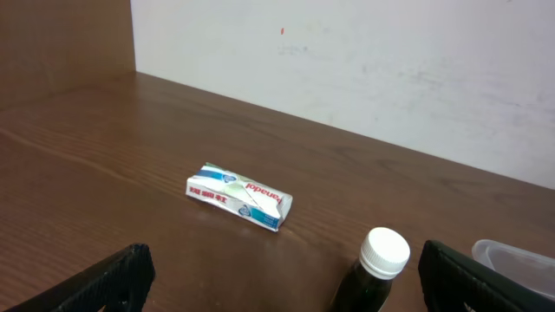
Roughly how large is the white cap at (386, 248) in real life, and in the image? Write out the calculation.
Physical size ≈ 3.4 cm
Opposite edges: (371, 274), (396, 232)
Apparent size = √((396 − 371)² + (274 − 232)²) = 49 px
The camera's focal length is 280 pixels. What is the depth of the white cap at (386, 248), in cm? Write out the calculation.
Distance from the camera = focal length × physical size / apparent size = 280 × 3.4 / 49 = 19.4 cm
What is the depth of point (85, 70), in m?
0.563
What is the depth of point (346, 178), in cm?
45.3
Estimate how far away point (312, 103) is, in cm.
59.7
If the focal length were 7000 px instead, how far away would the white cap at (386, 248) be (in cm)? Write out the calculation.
Distance from the camera = focal length × physical size / apparent size = 7000 × 3.4 / 49 = 485.7 cm
